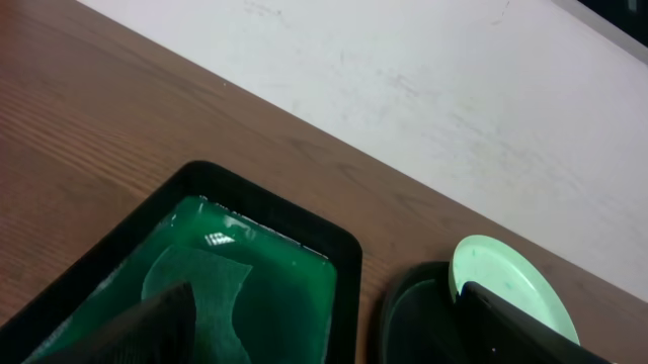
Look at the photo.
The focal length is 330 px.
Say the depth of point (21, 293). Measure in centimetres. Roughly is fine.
20

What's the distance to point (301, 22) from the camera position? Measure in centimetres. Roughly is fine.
53

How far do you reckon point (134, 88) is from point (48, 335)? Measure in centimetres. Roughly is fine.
33

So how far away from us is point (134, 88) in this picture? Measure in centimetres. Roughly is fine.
43

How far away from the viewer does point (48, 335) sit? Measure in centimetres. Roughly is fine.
19

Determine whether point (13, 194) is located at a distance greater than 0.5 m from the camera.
No

